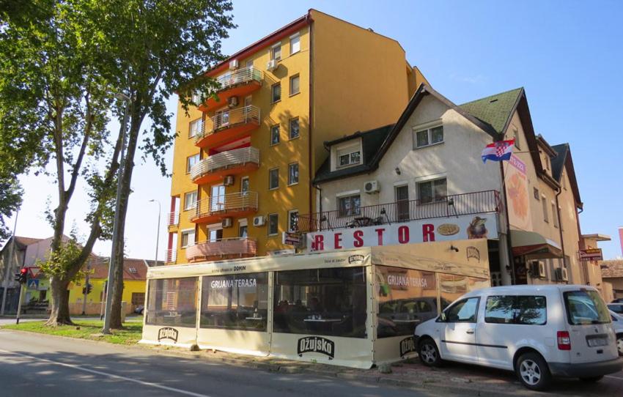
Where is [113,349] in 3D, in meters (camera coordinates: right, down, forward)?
(-6.81, 5.22, 15.35)

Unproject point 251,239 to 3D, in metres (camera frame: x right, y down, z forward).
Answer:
(-3.70, 2.53, 27.25)

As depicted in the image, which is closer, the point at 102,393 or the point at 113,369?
the point at 102,393

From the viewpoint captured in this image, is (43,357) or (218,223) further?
(218,223)

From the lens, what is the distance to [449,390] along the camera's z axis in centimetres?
857

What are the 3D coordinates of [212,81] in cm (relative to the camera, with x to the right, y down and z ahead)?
(-564, -669, 2548)

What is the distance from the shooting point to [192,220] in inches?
1229

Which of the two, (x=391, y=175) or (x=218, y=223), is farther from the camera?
(x=218, y=223)

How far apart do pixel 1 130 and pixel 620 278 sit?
156 ft

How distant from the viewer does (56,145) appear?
2611 cm

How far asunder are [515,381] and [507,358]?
61cm

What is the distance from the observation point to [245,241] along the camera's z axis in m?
27.1

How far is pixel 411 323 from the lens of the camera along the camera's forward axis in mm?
12156

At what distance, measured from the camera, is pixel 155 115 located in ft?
78.1

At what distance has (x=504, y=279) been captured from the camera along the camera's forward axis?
58.4ft

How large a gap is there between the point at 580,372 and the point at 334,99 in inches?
873

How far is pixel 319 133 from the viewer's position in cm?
2656

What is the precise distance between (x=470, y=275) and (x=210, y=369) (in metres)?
9.25

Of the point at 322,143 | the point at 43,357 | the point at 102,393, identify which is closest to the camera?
the point at 102,393

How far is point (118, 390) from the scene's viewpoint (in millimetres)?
8258

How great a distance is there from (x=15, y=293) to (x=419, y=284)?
57.6 m

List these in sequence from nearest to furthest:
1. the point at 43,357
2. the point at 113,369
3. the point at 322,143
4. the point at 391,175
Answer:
1. the point at 113,369
2. the point at 43,357
3. the point at 391,175
4. the point at 322,143

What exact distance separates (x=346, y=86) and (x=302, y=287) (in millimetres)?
19139
